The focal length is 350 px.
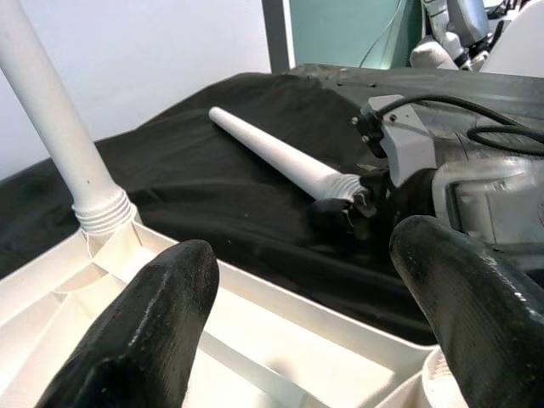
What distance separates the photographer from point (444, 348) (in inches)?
3.03

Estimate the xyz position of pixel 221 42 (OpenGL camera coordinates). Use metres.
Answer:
(-0.110, 0.321, -0.689)

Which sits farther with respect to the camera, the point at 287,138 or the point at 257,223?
the point at 287,138

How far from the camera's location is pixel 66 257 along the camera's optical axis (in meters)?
0.28

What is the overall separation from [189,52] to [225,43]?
94 millimetres

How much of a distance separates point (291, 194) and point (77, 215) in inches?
7.77

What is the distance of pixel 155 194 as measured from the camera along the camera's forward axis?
0.38 m

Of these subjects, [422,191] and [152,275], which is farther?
[422,191]

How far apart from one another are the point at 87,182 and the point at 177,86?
1.361ft

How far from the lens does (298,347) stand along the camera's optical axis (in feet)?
0.70

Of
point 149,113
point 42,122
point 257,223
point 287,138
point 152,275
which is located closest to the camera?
point 152,275

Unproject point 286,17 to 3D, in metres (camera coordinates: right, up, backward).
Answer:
(0.023, 0.435, -0.810)

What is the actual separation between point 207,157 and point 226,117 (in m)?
0.09

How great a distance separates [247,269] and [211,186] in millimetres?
131

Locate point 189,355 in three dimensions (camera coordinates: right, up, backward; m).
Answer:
(-0.020, -0.035, -0.078)

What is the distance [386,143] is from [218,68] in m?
0.55

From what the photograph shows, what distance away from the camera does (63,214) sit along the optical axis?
0.37 meters

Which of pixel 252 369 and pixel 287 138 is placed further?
pixel 287 138

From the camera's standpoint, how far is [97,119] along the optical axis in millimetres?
546

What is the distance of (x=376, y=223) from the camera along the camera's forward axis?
275 millimetres

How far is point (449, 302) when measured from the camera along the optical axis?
0.248ft

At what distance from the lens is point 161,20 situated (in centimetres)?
58.2

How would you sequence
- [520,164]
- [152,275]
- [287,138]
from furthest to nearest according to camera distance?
[287,138] > [520,164] > [152,275]
